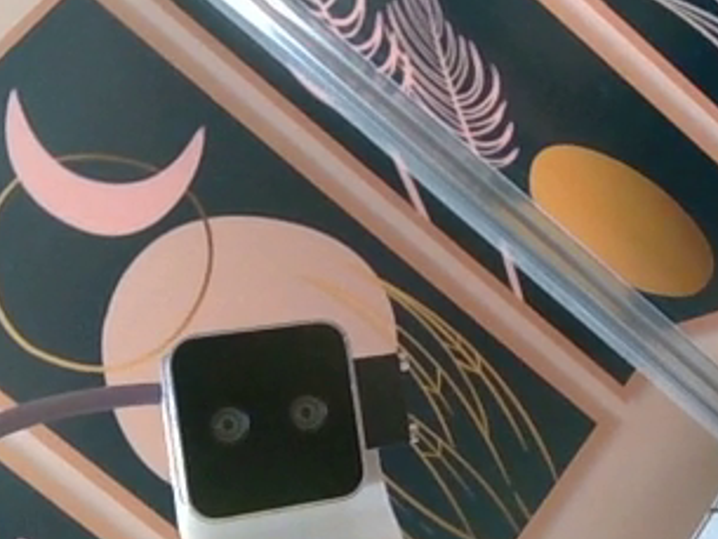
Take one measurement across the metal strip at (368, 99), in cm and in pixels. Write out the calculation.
Real span ≈ 5.2 cm
Edges: (350, 122), (388, 77)
Span in the image = √((388 - 350)² + (122 - 77)²) = 59 px
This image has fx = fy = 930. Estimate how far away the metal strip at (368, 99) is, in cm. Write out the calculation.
Depth = focal length × real span / span in the image = 930 × 5.2 / 59 = 82.0 cm
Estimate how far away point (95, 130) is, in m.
0.788
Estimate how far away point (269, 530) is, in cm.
20.7
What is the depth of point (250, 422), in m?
0.210
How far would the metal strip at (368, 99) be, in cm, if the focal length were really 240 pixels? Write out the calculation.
Depth = focal length × real span / span in the image = 240 × 5.2 / 59 = 21.2 cm
